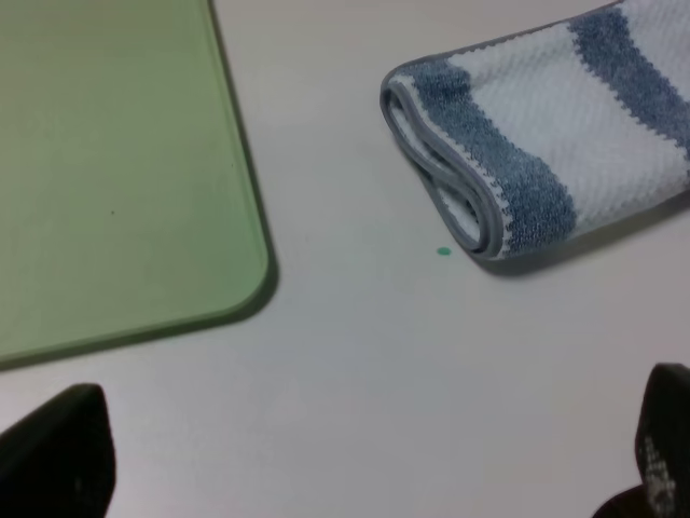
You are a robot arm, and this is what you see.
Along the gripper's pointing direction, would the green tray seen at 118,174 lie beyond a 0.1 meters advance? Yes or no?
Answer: yes
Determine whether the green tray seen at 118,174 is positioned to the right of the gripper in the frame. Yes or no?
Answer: no
